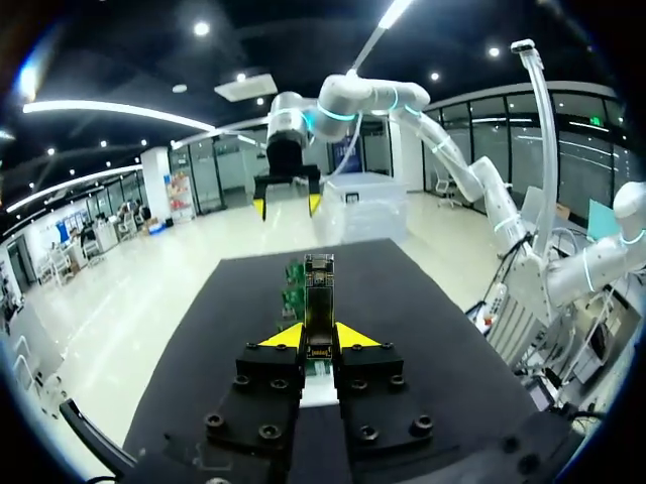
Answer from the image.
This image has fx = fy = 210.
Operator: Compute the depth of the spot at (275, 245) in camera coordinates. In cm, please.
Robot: 293.4 cm
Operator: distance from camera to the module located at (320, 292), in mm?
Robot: 122 mm
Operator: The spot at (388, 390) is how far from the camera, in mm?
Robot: 65 mm
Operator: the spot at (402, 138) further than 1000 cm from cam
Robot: no
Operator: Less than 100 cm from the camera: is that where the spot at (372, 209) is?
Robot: no
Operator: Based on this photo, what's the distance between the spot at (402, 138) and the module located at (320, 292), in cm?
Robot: 557.3 cm
